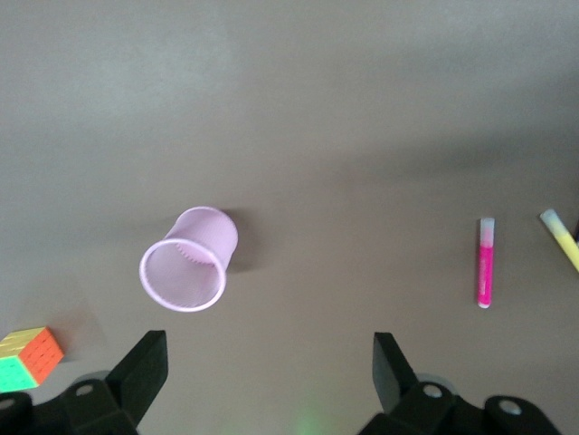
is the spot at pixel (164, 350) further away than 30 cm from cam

No

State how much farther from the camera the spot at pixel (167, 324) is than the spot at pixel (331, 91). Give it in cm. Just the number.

13.8

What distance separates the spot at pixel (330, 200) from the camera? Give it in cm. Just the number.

43.4

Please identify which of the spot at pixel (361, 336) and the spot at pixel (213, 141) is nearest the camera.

spot at pixel (213, 141)

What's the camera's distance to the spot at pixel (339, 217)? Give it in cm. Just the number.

44.3

